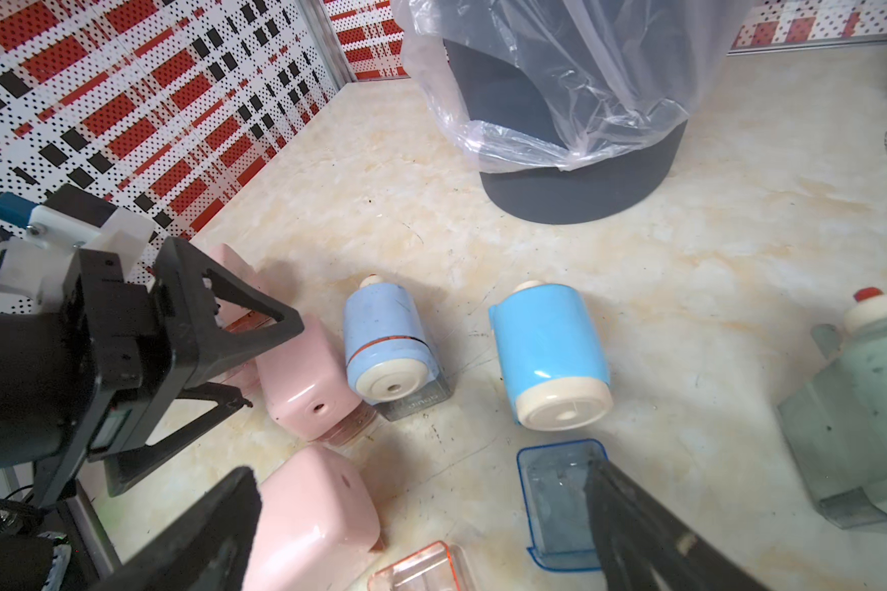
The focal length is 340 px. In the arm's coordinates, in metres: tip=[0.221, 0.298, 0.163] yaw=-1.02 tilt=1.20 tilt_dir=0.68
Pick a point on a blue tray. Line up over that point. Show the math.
Blue tray: at (555, 504)
Where the gripper would land: (500, 558)
Error right in the image ≈ 0.038 m
Error up in the image ≈ 0.025 m
Image right, in the arm's axes = (cos(yaw), sin(yaw)) = (cos(-1.02), sin(-1.02)) = (0.523, -0.852)
Image up, in the arm's axes = (-sin(yaw), cos(yaw)) = (0.852, 0.523)
Move = error right · image right + error up · image up = 0.038 · (0.523, -0.852) + 0.025 · (0.852, 0.523) = (0.041, -0.019) m
New position = tip + move = (0.221, 0.298) + (0.041, -0.019) = (0.262, 0.279) m
Length of the move = √(0.041² + (-0.019)²) = 0.045 m
Lined up before moving (within 0.02 m)? 0.045 ≥ 0.02, so no
